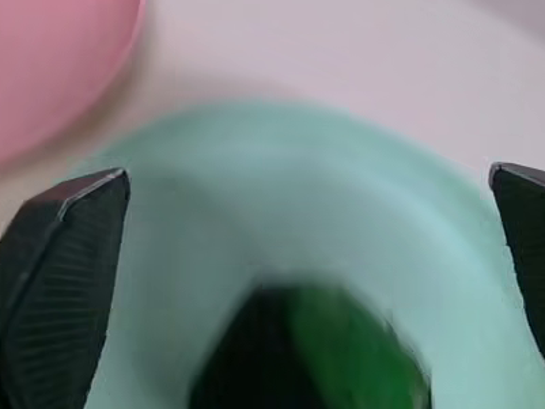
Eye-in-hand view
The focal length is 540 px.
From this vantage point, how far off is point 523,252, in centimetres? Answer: about 9.3 centimetres
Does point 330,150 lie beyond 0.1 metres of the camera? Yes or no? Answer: yes
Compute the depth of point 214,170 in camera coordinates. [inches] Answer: about 7.8 inches
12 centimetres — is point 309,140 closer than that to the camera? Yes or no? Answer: no
